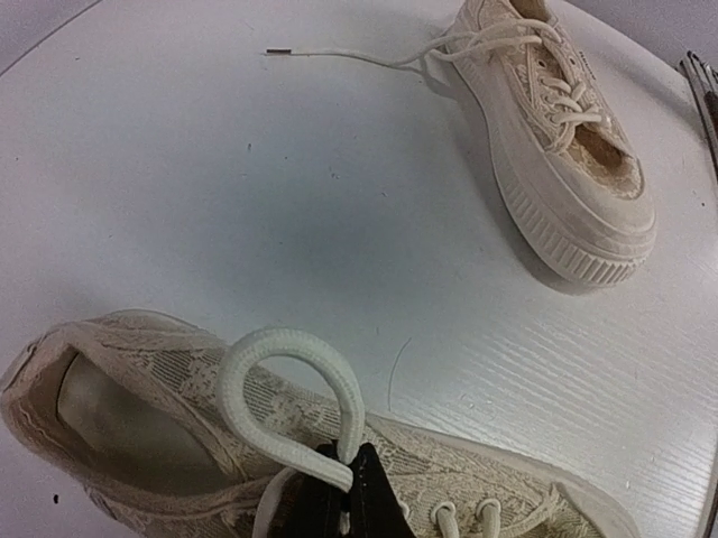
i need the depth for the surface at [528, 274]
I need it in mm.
Looks like 192mm.
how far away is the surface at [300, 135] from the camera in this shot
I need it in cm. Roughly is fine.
The depth is 22cm.
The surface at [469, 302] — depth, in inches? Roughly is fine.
7in or so.
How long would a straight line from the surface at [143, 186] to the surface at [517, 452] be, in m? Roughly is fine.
Straight line: 0.24m.
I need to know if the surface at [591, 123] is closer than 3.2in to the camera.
nope
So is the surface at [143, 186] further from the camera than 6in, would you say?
yep
